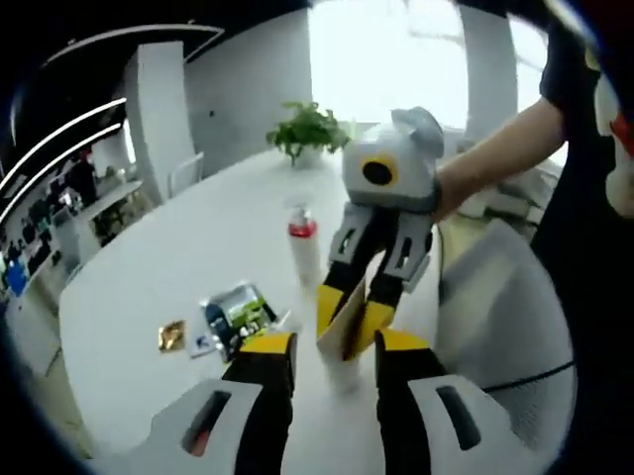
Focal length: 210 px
real distance the spot at (359, 71) to the spot at (428, 259) ... 254 centimeters
larger camera distance the spot at (223, 80) or the spot at (359, 71) ... The spot at (223, 80)
camera-to-spot at (428, 259) distance ... 15 centimeters
foreground pick, the spot at (321, 130) vs the spot at (501, 209) ... The spot at (321, 130)
measured depth of the spot at (157, 206) ... 224 centimeters
